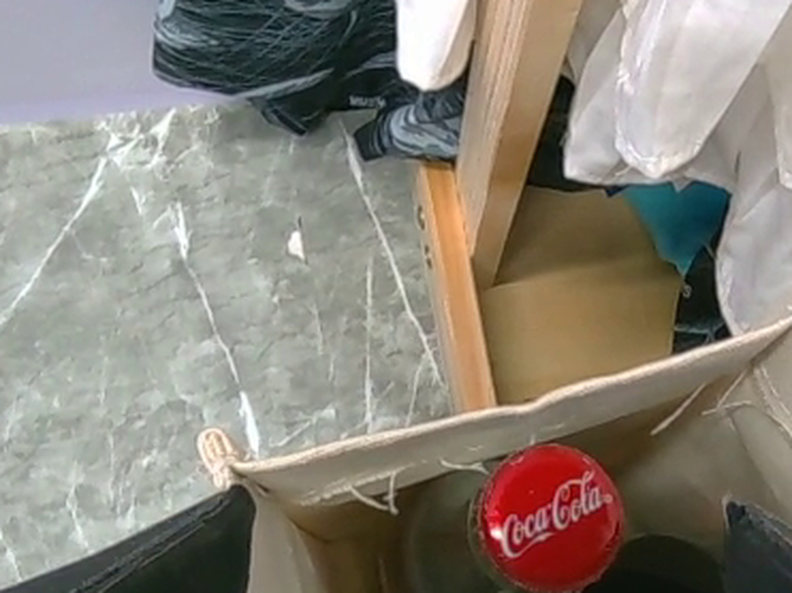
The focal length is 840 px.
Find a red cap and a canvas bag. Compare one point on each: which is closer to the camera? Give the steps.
Red cap: pixel (551, 517), depth ≈ 15.0 cm
Canvas bag: pixel (756, 417), depth ≈ 22.4 cm
Comparison: 15.0 < 22.4
Closer: red cap
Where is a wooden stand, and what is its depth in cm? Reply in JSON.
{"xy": [551, 284], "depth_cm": 46.2}
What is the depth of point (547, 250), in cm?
46.7
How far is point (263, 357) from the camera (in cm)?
43.5
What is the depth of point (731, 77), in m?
0.211
